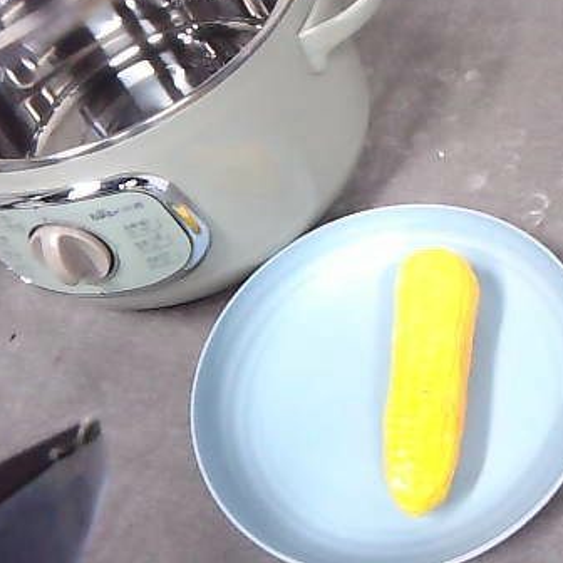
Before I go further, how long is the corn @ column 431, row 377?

approximately 5.1 inches

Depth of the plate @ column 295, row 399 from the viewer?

approximately 15.3 inches

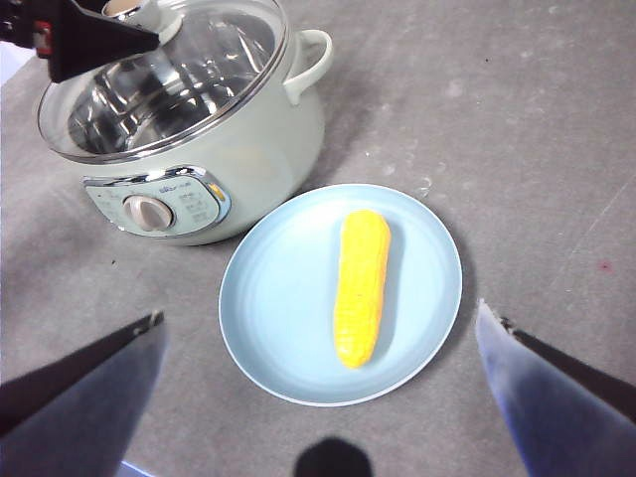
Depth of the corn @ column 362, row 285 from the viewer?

approximately 13.3 inches

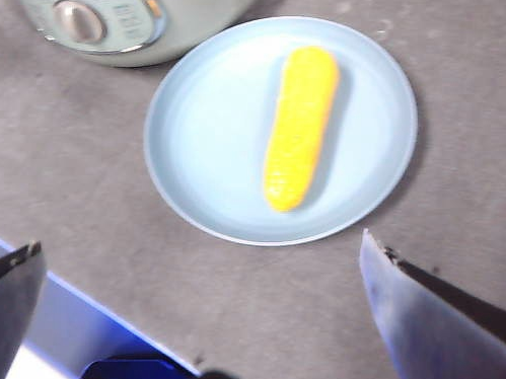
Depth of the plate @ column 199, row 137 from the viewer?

approximately 14.7 inches

